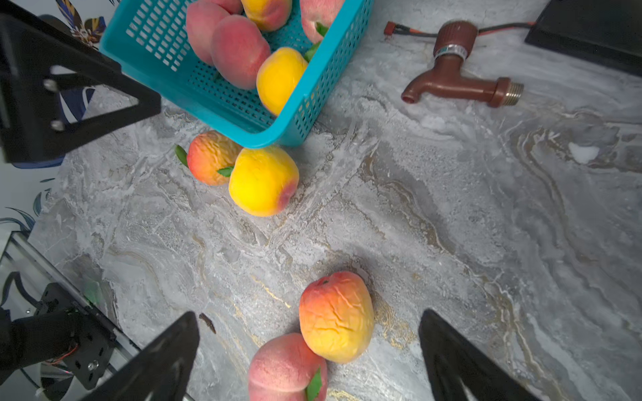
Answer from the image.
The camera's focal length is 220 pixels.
Question: Are the gripper fingertips closer than 20 inches to the pink peach seen at <239, 49>?
Answer: yes

Question: Project the fingertip-to-brown tap vector onto the approach axis: how long is it, in inches?
Answer: 8.2 inches

Question: Calculate the end-effector-frame translation, excluding approach, that aligns the gripper with the brown tap. Answer in inches.
Answer: 5.5 inches right and 3.3 inches up

Question: how far the leaf seen at <313, 389> from gripper fingers
Answer in inches.
Answer: 5.6 inches

